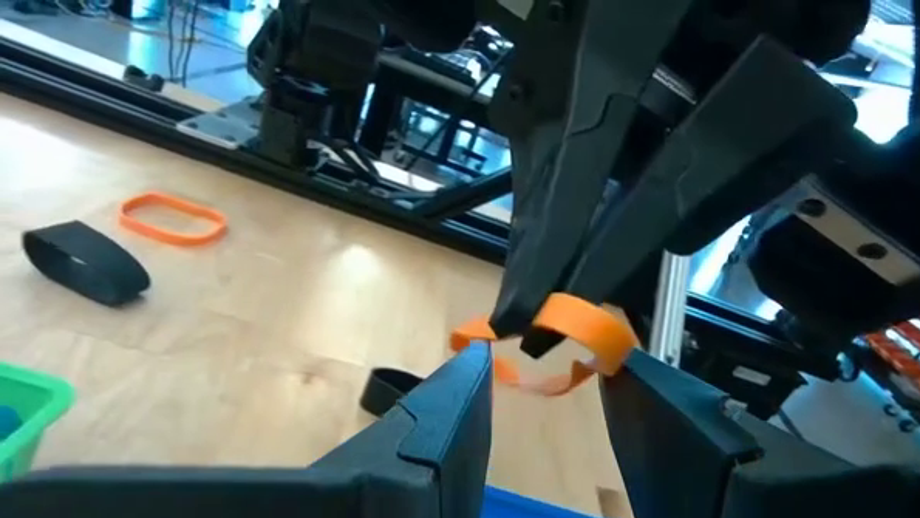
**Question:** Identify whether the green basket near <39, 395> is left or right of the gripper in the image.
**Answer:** Left

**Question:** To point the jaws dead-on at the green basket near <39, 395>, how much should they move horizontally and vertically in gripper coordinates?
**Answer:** 0.141 m to the left, 0.023 m down

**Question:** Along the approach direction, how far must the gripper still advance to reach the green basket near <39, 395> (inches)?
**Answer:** 1 inch

